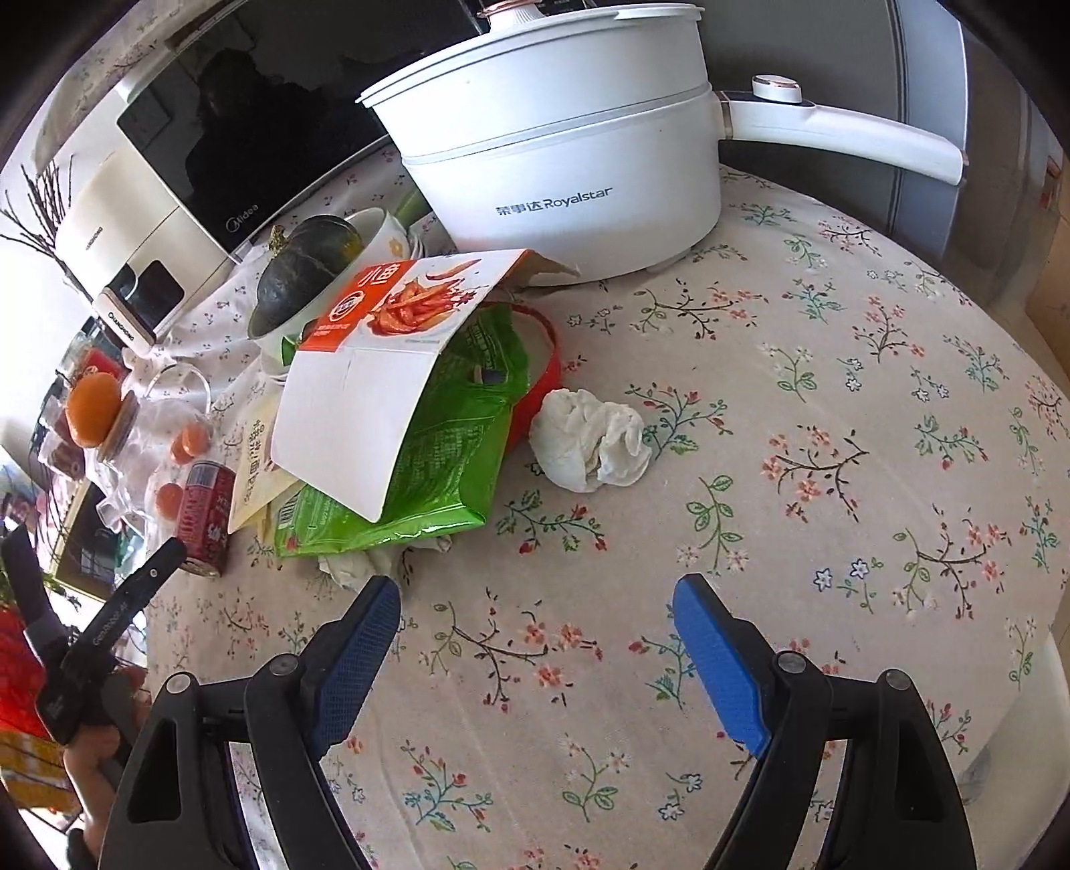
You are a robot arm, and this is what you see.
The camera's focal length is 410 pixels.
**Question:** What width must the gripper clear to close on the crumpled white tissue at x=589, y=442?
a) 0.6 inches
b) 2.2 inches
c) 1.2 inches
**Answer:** b)

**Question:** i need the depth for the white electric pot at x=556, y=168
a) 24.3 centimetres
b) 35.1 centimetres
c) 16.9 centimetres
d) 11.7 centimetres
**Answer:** c)

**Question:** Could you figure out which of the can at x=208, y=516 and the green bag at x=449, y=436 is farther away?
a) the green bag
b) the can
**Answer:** b)

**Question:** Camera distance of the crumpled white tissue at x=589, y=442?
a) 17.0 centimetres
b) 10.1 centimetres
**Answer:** a)

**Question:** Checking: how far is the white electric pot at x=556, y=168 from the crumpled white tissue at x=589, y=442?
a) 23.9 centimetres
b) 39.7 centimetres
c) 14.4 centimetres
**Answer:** c)

